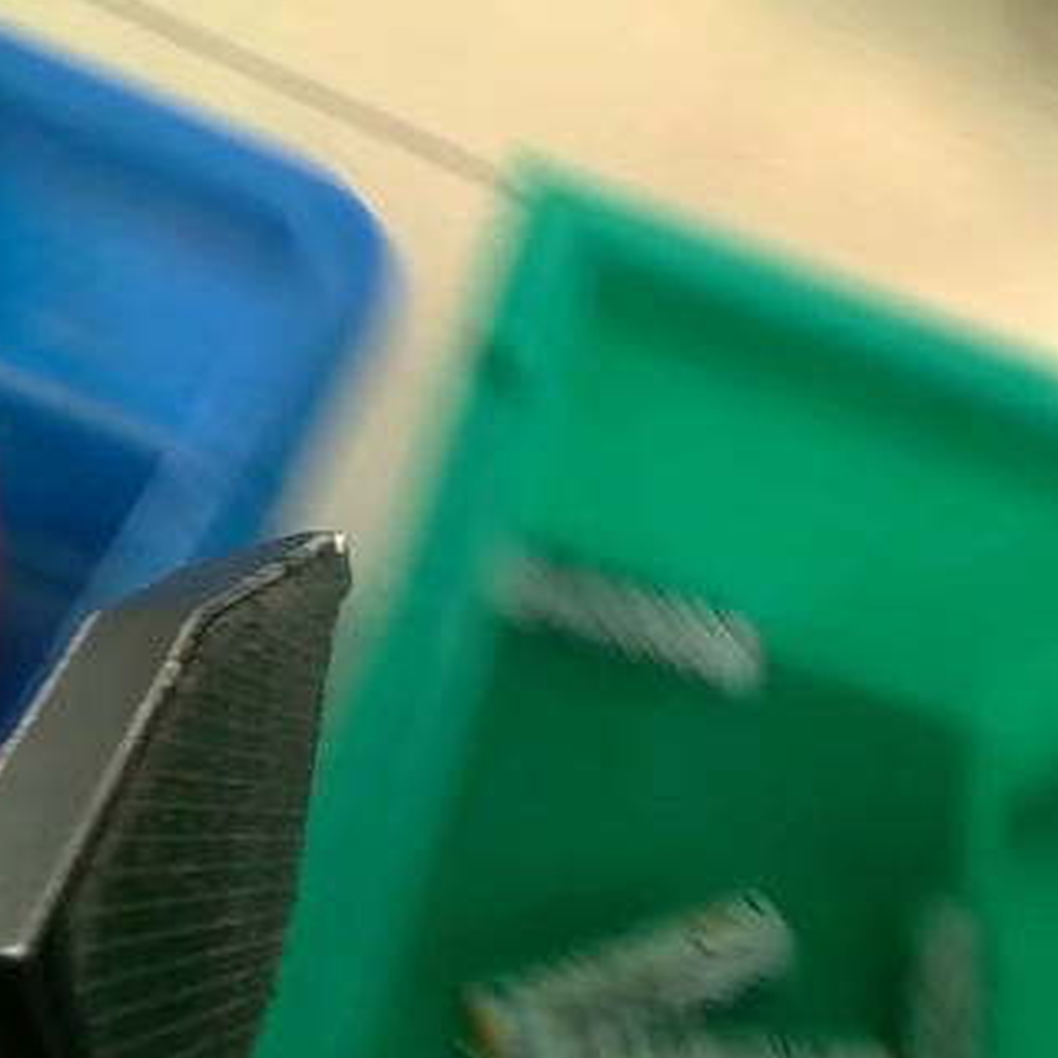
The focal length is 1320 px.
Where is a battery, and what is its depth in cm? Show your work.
Position in the image: (701, 960)
Edge pixels: (614, 940), (644, 1024)
Size in the image = sqrt((644 - 614)^2 + (1024 - 940)^2) = 89 px
Actual size: about 1.3 cm
Distance from the camera = focal length * actual size / size in the image = 1320 * 1.3 / 89 = 19.3 cm
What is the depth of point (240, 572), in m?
0.084
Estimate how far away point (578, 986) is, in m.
0.197
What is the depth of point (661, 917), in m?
0.206
